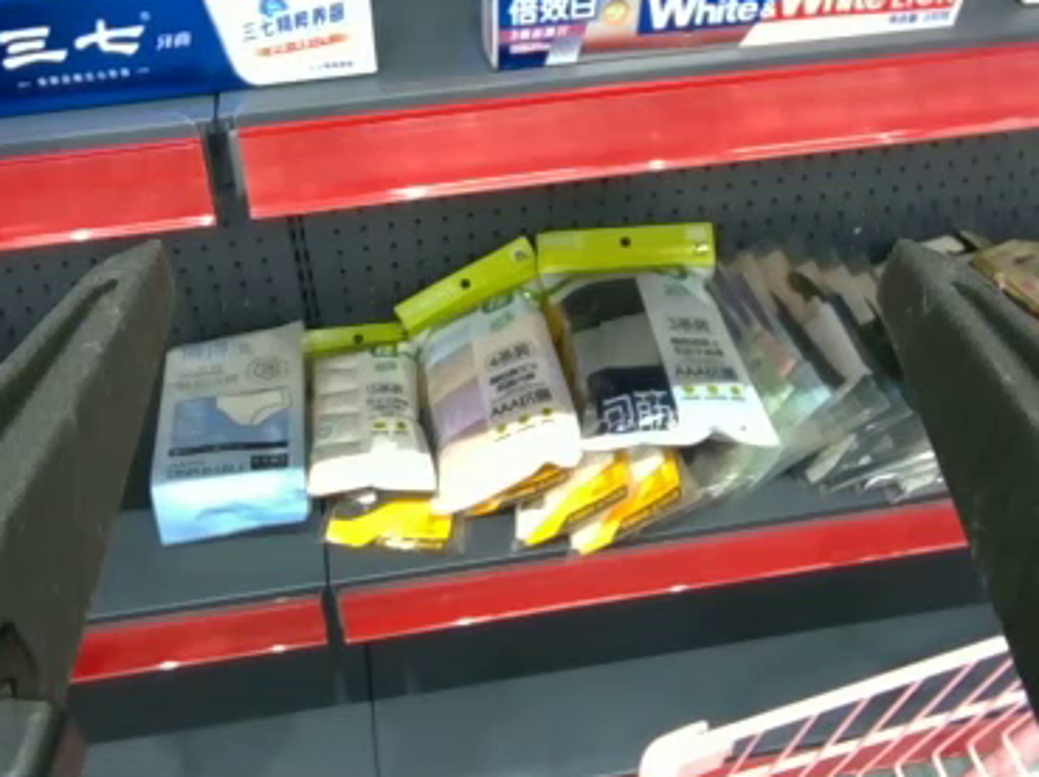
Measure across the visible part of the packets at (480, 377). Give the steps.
True span ~ 11.6 cm
Edge pixels: (425, 392), (553, 359)
Span in the image = sqrt((553 - 425)**2 + (392 - 359)**2) = 132 px
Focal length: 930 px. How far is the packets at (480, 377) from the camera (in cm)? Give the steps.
Distance = focal length * true span / span in the image = 930 * 11.6 / 132 = 81.7 cm
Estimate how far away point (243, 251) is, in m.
0.83
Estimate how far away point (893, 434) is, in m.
0.79
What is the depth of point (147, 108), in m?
0.41
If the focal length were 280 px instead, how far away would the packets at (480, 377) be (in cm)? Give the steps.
Distance = focal length * true span / span in the image = 280 * 11.6 / 132 = 24.6 cm
